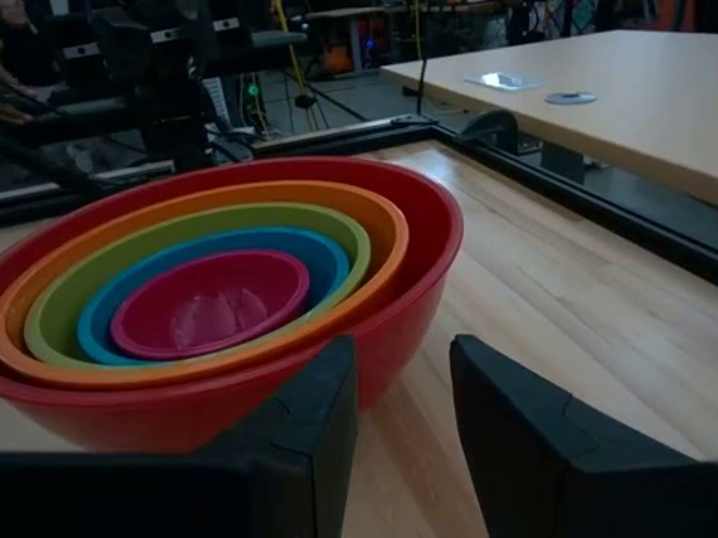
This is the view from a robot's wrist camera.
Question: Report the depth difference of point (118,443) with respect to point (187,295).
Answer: -13.2 cm

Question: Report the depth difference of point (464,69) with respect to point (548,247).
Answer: 62.6 cm

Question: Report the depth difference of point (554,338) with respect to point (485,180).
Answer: -24.1 cm

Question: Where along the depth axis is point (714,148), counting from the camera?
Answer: 50.1 cm

